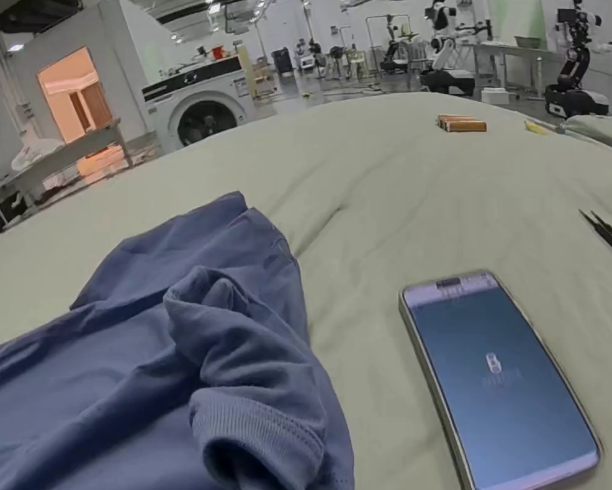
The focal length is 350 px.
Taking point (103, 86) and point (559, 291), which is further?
point (103, 86)

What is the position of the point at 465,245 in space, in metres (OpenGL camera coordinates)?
(0.134, 0.005, -0.283)

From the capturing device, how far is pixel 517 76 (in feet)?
15.744

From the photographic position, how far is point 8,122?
4727 millimetres

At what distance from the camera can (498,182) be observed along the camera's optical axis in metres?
0.382

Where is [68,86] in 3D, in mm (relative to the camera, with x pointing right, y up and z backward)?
(-4397, 3404, -5537)

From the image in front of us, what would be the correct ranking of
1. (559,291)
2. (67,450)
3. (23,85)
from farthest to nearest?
1. (23,85)
2. (559,291)
3. (67,450)

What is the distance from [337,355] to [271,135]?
0.685 metres

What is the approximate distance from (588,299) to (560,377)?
8.8cm

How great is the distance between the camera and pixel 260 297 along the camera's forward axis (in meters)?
0.187

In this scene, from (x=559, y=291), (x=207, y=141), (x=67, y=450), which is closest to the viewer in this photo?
(x=67, y=450)

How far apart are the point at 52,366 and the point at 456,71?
5.203 metres

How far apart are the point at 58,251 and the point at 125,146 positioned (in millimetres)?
1826

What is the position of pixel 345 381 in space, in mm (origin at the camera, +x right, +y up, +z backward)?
(23, -76, -189)

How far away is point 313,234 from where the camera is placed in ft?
1.126

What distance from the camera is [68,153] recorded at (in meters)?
1.790

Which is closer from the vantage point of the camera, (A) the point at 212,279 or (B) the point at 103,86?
(A) the point at 212,279

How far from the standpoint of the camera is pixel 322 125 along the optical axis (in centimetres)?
79.1

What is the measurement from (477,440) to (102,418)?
17.6cm

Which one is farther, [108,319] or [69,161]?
[69,161]

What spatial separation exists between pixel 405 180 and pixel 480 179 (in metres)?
0.093

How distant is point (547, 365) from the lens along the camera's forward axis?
15.8 centimetres

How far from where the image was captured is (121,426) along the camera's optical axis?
0.129 metres
